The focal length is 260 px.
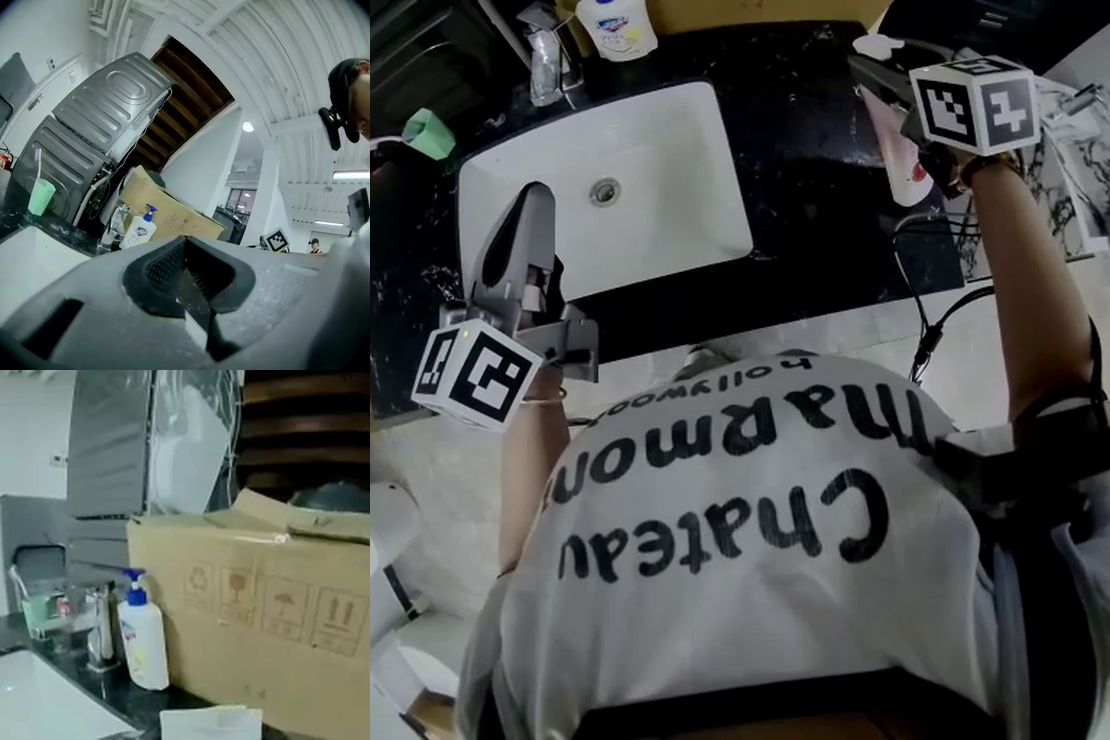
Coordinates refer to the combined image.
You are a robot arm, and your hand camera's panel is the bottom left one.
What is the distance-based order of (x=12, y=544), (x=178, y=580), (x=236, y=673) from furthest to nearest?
(x=12, y=544)
(x=178, y=580)
(x=236, y=673)

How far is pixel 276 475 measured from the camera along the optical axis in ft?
7.32

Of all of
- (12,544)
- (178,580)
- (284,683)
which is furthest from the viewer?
(12,544)

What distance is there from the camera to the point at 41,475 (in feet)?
7.63

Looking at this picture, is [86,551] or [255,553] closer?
[255,553]

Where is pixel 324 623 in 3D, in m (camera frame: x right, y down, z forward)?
(0.144, 0.068, 0.239)

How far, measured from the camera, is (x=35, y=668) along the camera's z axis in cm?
53.6

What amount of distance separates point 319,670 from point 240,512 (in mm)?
618

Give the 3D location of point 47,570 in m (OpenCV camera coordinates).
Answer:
(-1.246, 0.109, 2.250)

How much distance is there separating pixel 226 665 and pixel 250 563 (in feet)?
0.51

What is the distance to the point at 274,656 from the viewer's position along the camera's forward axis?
0.935 feet

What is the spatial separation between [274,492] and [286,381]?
94.4 centimetres

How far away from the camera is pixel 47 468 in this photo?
92.78 inches

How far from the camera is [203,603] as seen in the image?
34.5 cm

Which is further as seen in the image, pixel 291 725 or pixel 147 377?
pixel 147 377

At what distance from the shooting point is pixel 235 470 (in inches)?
43.19

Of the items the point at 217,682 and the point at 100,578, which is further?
the point at 100,578

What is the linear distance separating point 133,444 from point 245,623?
0.72 meters

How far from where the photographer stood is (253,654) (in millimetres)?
304

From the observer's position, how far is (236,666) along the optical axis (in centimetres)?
32.6

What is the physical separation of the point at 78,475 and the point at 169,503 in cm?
44.1

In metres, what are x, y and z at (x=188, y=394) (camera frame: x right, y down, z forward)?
(0.003, -0.557, 0.863)

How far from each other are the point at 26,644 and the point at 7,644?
4.9cm
